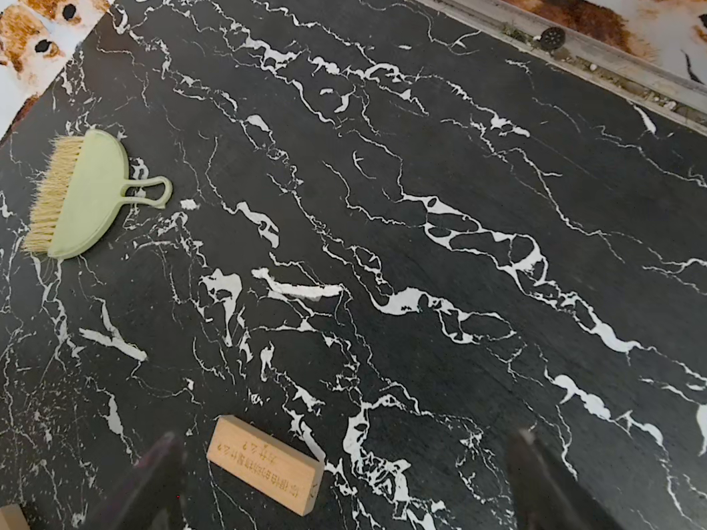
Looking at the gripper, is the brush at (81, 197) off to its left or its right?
It's left for the brush at (81, 197).
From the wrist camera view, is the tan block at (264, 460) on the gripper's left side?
yep
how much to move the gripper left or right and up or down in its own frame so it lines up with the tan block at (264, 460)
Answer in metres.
Go 0.055 metres left and 0.169 metres down.
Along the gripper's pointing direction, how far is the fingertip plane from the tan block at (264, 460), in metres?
Estimated 0.117 metres.
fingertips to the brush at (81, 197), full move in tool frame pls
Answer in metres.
It's 0.253 metres left, 0.096 metres down and 0.311 metres forward.
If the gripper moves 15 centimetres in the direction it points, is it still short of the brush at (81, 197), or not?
yep
